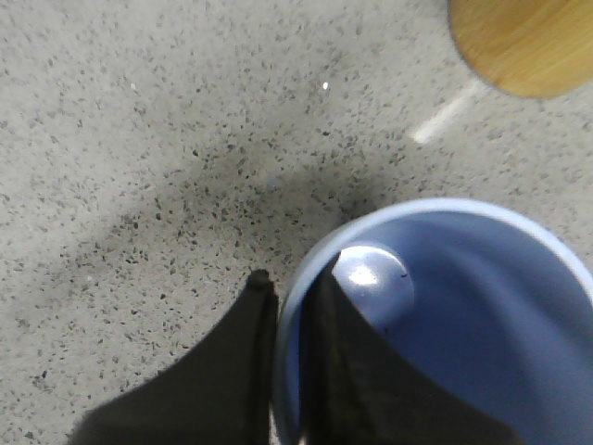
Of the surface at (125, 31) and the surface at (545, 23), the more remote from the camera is the surface at (125, 31).
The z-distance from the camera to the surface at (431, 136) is 21.6 centimeters.
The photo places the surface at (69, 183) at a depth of 20.7 centimeters.
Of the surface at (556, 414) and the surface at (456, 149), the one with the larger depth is the surface at (456, 149).
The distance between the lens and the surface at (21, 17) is 21.3 centimeters.
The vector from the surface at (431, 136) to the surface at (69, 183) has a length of 16.8 centimeters.
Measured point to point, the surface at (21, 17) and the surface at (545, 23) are 22.4 centimeters apart.
